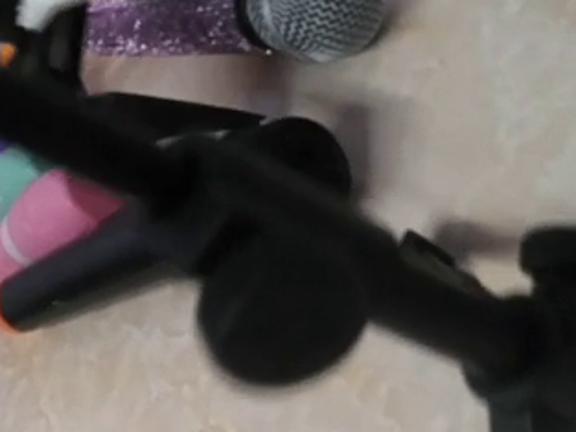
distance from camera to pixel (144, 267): 384 millimeters
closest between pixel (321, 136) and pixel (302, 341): Pixel (302, 341)
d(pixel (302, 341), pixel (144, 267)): 274 millimeters
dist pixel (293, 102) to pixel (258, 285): 290 millimeters
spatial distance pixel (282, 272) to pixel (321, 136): 218 millimeters
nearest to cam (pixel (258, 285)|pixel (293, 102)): Pixel (258, 285)
